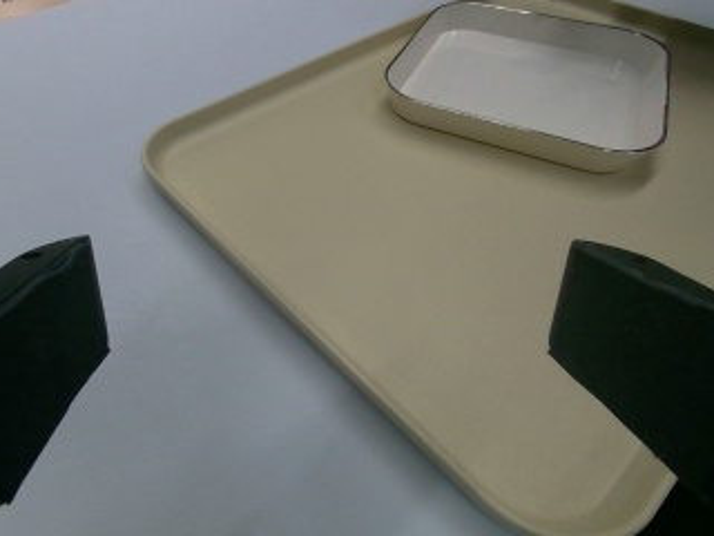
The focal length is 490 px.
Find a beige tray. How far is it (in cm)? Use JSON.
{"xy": [398, 228], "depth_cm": 23.2}
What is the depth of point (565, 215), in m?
0.239
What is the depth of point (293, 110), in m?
0.295
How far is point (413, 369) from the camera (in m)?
0.184
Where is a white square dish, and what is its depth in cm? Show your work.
Position in the image: (543, 83)
Endpoints: (393, 61), (665, 110)
Size in the image = √((665 - 393)² + (110 - 61)²) = 276 px
Real size ≈ 16.6 cm
Depth = focal length · real size / size in the image = 490 · 16.6 / 276 = 29.5 cm
